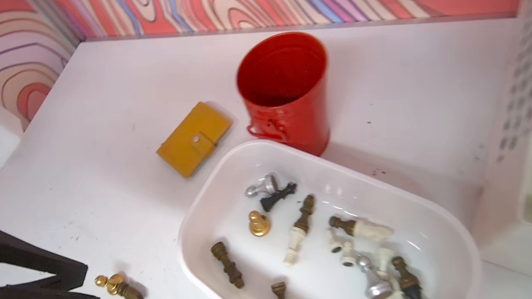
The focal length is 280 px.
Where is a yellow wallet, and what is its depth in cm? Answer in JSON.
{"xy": [190, 143], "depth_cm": 42.0}
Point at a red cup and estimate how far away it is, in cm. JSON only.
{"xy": [278, 56], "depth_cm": 32.3}
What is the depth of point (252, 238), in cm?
34.2
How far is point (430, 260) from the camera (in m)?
0.267
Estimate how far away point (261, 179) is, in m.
0.365
